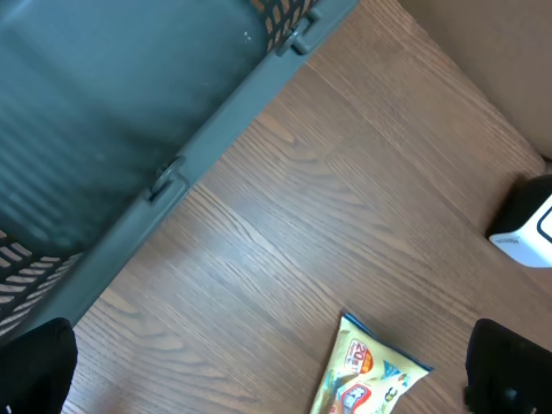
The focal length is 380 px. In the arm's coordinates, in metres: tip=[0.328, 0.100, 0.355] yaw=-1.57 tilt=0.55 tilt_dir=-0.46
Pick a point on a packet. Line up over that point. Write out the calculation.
Packet: at (372, 373)
Spot straight below the gripper: (183, 245)
Error right in the image: about 0.238 m
Error up in the image: about -0.163 m
Image right, in the arm's axes = (cos(yaw), sin(yaw)) = (cos(-1.57), sin(-1.57)) = (0.001, -1.000)
Image up, in the arm's axes = (-sin(yaw), cos(yaw)) = (1.000, 0.001)
Move = error right * image right + error up * image up = 0.238 * (0.001, -1.000) + (-0.163) * (1.000, 0.001) = (-0.163, -0.238) m
New position = tip + move = (0.328, 0.100) + (-0.163, -0.238) = (0.165, -0.138) m
Length of the move = sqrt((-0.163)^2 + (-0.238)^2) = 0.288 m
Lined up to begin with (within 0.02 m)? 0.288 >= 0.02, so no
